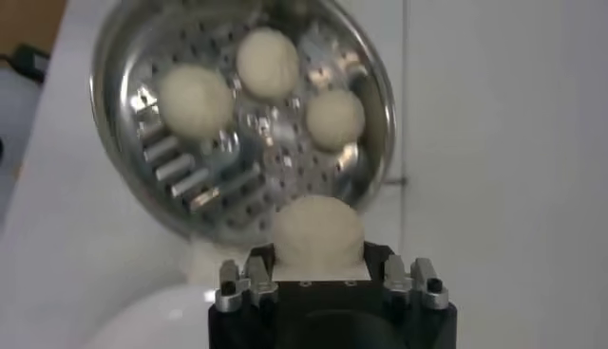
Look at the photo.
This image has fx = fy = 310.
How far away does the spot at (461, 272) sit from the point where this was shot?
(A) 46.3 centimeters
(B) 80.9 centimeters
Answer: A
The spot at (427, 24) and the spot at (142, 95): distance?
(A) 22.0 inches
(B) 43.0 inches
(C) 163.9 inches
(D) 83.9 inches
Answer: A
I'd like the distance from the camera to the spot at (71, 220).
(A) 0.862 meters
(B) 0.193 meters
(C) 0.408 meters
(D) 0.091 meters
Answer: C
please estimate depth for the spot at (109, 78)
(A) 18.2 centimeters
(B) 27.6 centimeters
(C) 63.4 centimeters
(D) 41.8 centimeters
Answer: B
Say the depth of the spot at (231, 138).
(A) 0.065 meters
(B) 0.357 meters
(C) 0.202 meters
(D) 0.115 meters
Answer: B
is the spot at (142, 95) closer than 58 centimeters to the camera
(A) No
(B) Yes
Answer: B
